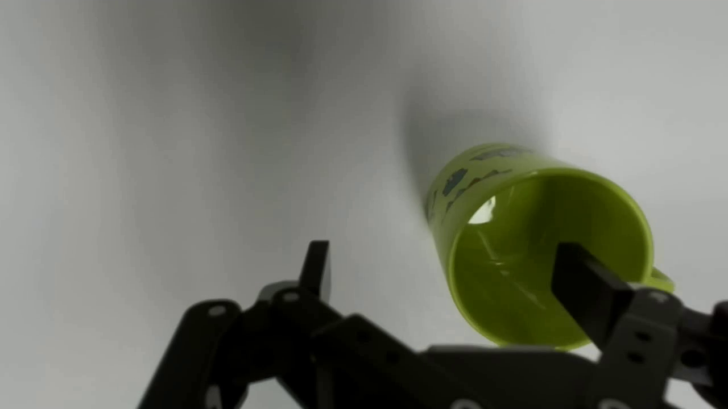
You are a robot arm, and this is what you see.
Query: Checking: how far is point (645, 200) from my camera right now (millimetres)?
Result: 260 mm.
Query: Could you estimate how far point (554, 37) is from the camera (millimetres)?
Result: 236 mm.
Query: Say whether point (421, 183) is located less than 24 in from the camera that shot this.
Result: Yes.
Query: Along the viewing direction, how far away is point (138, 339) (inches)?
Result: 11.9 in.
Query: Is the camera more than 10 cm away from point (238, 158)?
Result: Yes.
